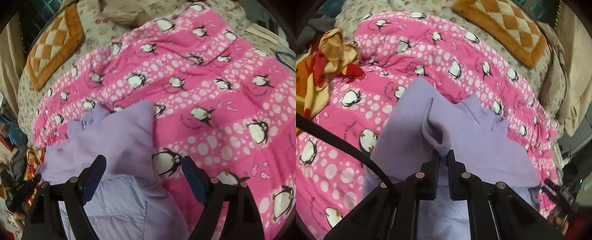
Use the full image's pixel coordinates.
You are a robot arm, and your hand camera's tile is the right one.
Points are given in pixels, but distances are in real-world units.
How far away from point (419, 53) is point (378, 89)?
0.14 metres

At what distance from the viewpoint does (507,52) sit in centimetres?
30.8

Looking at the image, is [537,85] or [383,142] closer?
[383,142]

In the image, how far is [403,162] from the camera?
125mm

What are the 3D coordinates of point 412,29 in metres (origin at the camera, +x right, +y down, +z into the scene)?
(-0.088, -0.267, 0.230)

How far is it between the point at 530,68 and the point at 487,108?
27.9 centimetres

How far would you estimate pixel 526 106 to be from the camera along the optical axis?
371 mm

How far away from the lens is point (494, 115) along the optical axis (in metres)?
0.32

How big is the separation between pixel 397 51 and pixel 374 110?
19.5 centimetres

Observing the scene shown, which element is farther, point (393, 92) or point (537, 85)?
point (537, 85)

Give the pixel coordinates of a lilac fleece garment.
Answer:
(462, 140)

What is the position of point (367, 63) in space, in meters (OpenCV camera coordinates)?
(-0.239, -0.187, 0.258)

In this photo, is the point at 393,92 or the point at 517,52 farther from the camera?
the point at 517,52

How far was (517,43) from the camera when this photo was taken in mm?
273

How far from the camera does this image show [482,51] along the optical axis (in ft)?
0.94

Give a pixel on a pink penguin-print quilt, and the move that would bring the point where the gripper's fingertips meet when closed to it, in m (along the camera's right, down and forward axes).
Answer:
[425, 61], offset (-0.049, -0.204, 0.141)

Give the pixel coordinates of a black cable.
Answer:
(342, 144)

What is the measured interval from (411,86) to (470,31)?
0.30 meters

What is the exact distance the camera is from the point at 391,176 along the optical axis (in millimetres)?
110

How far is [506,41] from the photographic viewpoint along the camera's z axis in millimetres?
277
